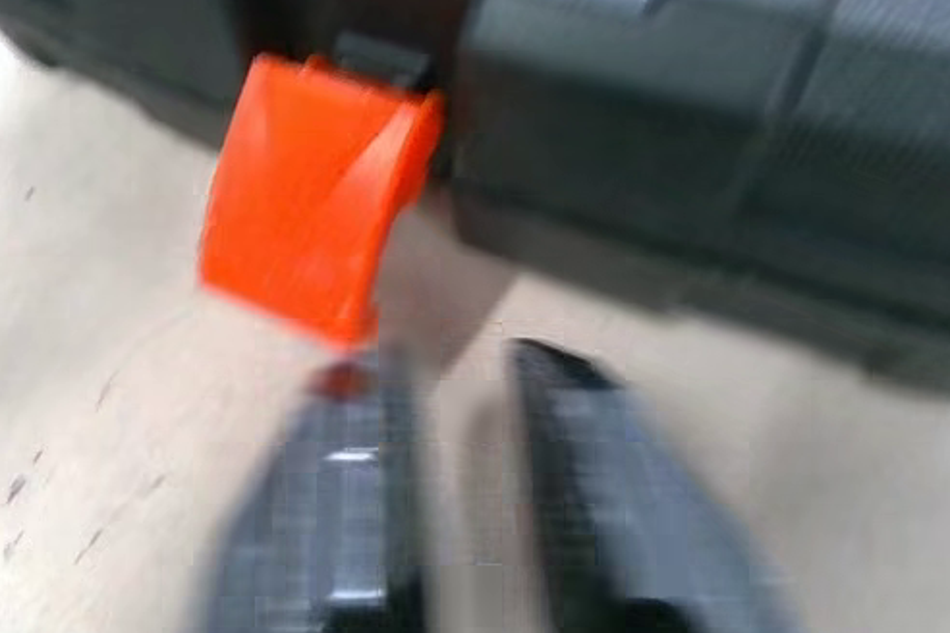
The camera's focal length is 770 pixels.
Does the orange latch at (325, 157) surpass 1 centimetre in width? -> yes
